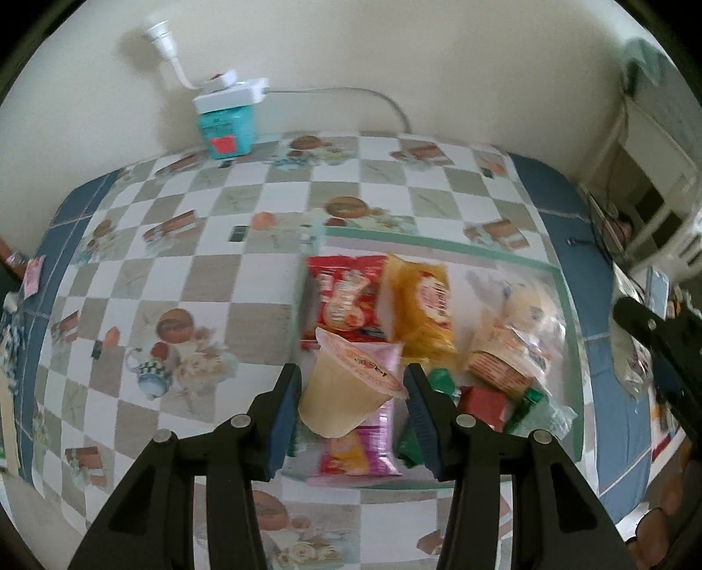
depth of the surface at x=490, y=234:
0.304 m.
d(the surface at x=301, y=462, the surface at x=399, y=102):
0.509 m.
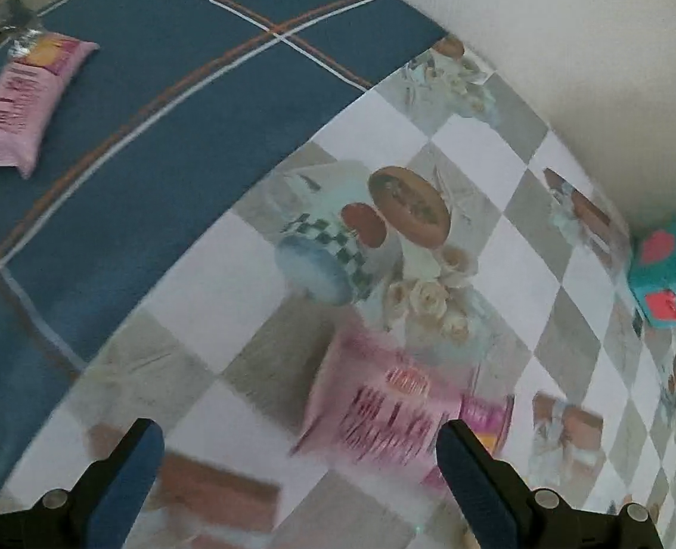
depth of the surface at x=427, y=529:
0.154 m.
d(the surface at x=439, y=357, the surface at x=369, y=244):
0.067 m.
